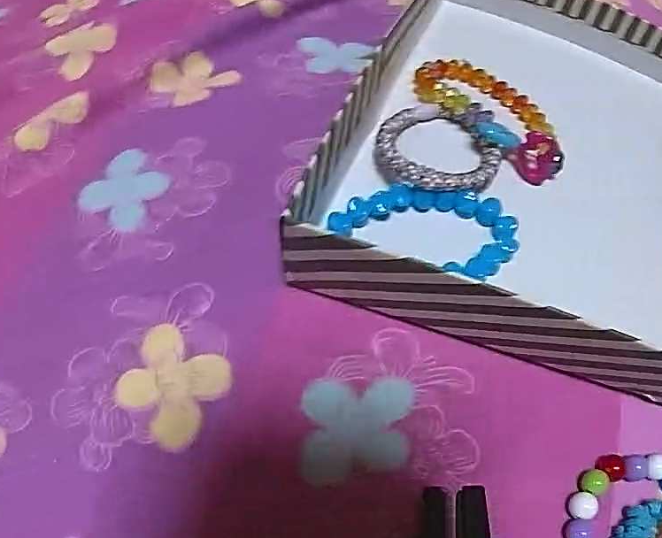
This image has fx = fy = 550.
### Give the depth of the point at (361,213) relative to the camera.
200mm

### Give the depth of the point at (353,321) relative to the camera.
187mm

### Give the depth of the point at (427,296) relative to the camera.
167mm

### Give the depth of the point at (394,514) relative to the camera.
151mm

### Give the depth of the point at (72,354) relative to the camera.
177mm

### Give the depth of the point at (577,487) relative to the camera.
156mm

